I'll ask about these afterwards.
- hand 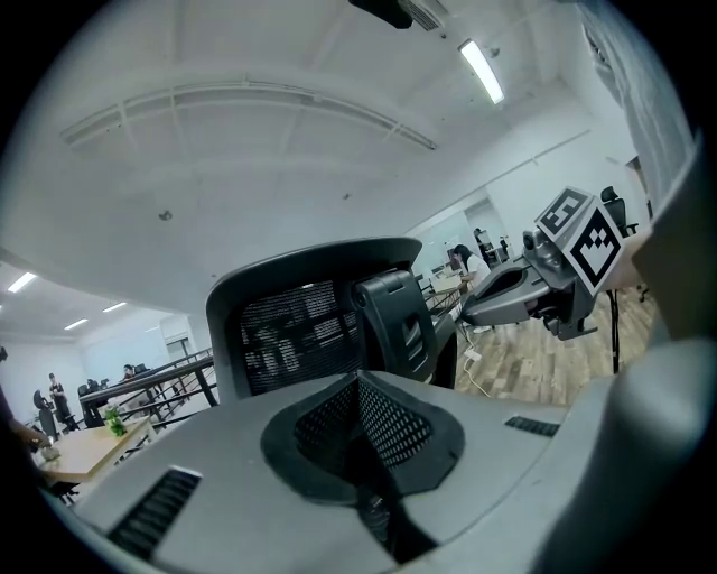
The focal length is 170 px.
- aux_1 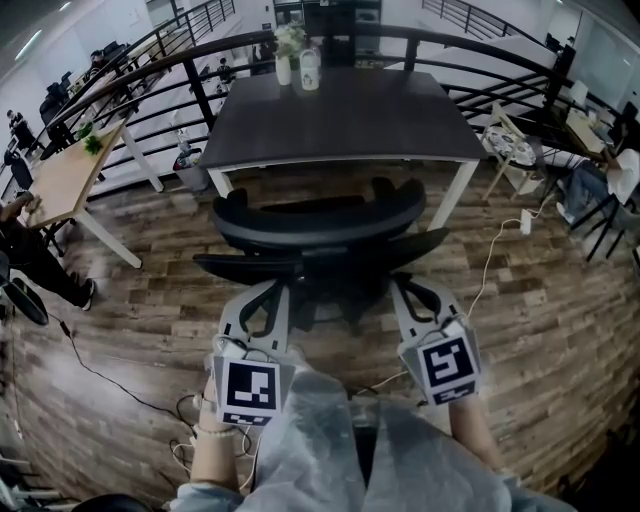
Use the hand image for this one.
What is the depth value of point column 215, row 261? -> 3.68 m
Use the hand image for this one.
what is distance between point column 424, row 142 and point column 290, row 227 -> 3.50 m
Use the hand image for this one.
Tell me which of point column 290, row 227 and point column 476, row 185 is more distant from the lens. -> point column 290, row 227
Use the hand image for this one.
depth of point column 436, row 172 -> 2.79 m
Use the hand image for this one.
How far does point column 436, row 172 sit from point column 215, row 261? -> 5.62 m
